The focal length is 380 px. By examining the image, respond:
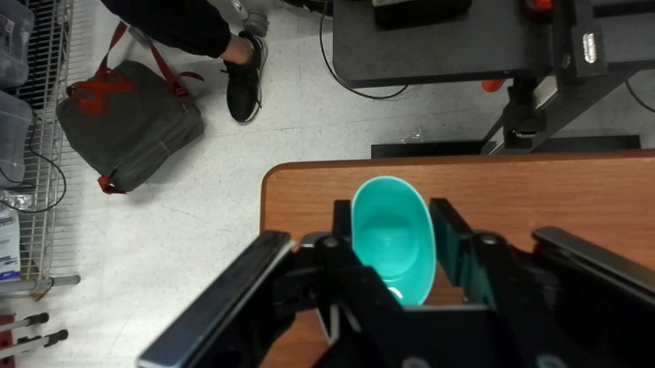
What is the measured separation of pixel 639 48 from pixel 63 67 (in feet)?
4.476

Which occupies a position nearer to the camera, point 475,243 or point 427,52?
point 475,243

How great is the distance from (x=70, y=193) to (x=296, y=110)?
0.708 meters

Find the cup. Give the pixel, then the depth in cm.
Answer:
[392,245], 18.0 cm

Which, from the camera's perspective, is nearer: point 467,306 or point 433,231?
point 467,306

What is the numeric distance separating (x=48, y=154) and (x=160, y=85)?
39.8 cm

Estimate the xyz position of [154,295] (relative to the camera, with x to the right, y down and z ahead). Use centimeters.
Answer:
(-46.2, 29.7, 100.3)

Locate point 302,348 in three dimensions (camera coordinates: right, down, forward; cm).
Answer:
(-1.4, 9.6, 21.9)

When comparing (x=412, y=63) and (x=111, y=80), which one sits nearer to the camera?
(x=412, y=63)

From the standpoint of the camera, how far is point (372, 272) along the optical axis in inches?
3.98

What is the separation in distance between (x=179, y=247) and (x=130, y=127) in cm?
33.4

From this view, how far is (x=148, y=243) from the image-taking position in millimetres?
1031

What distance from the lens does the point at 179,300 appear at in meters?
0.988

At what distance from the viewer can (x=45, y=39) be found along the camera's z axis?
1146mm

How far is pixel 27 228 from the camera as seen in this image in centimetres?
98.9

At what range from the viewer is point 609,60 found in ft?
0.839

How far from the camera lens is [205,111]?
3.501ft

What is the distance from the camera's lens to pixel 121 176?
0.883 metres
